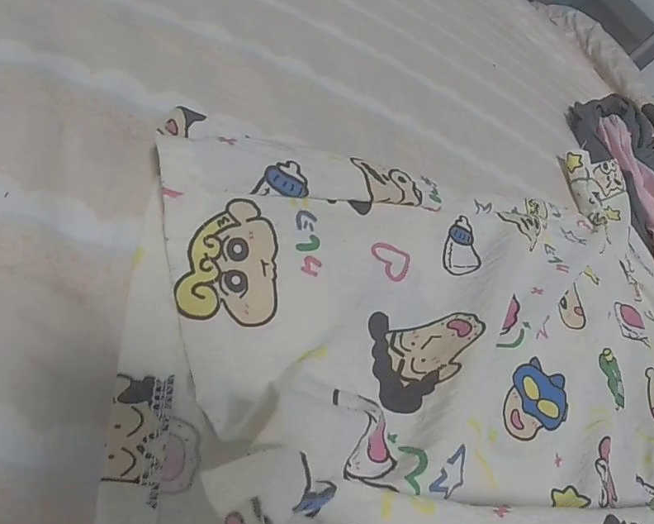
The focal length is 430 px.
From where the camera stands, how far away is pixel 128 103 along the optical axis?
0.570 ft

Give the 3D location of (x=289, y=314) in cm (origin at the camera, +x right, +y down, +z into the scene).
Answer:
(-1.4, 1.9, 15.7)

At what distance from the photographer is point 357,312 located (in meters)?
0.174

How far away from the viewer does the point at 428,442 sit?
0.152m

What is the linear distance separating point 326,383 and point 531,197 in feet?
0.912

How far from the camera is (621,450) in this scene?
0.800 ft

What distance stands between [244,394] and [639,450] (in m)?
0.291

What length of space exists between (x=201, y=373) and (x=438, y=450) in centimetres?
9.3

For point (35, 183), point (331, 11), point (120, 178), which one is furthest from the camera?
point (331, 11)

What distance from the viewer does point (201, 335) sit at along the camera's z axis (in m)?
0.134

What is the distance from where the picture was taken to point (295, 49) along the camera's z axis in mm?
270

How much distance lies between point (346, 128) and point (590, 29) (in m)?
1.330

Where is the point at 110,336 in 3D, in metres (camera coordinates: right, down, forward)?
(-0.067, 0.022, 0.120)

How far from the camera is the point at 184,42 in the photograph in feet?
0.711

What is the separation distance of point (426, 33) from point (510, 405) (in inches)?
15.11

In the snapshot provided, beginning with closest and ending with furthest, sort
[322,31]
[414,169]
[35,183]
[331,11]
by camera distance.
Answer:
1. [35,183]
2. [414,169]
3. [322,31]
4. [331,11]

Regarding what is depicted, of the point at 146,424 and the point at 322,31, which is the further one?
the point at 322,31

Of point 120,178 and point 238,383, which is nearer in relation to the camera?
point 238,383

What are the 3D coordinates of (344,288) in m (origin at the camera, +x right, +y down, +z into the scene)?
(0.007, 0.011, 0.177)

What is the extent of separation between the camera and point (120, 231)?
141mm

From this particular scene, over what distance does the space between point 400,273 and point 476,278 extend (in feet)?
0.178

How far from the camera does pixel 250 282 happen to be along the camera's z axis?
0.154 metres
